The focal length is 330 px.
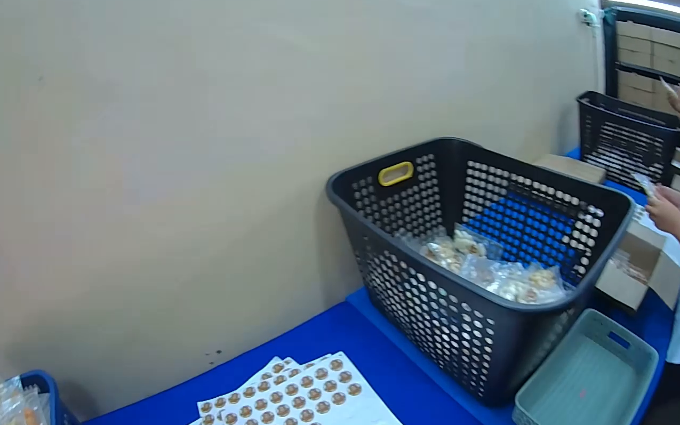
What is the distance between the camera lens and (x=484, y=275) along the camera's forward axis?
762 mm

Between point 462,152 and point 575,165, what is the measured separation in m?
0.965

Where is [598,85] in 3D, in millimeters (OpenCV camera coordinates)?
(1579, -795, 1429)

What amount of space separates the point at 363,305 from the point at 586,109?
141.9cm

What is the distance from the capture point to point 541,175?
2.103 ft

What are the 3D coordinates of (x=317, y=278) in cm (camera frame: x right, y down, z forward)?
(-5.7, 16.3, 80.3)

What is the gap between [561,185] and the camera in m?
0.598

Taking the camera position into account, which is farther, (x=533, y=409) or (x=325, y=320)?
(x=325, y=320)

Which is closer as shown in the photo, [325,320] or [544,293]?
[544,293]

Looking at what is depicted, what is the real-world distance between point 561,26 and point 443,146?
1.142m

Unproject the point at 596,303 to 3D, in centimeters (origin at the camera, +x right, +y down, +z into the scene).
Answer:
(60.8, 20.7, 57.7)

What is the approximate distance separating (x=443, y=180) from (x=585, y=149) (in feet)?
2.867

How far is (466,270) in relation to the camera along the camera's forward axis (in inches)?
31.36

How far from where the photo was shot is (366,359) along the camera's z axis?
26.73 inches

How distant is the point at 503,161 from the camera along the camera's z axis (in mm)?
730

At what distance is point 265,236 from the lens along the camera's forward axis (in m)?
0.711

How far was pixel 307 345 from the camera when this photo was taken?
0.744m

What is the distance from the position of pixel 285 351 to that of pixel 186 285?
0.942 ft

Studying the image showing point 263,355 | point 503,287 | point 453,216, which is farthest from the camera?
point 453,216

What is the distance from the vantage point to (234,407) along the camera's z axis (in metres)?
0.607

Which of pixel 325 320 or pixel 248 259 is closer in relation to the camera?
pixel 248 259

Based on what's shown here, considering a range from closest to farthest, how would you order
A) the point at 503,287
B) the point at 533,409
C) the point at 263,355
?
the point at 533,409, the point at 503,287, the point at 263,355

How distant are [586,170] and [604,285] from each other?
1.074m
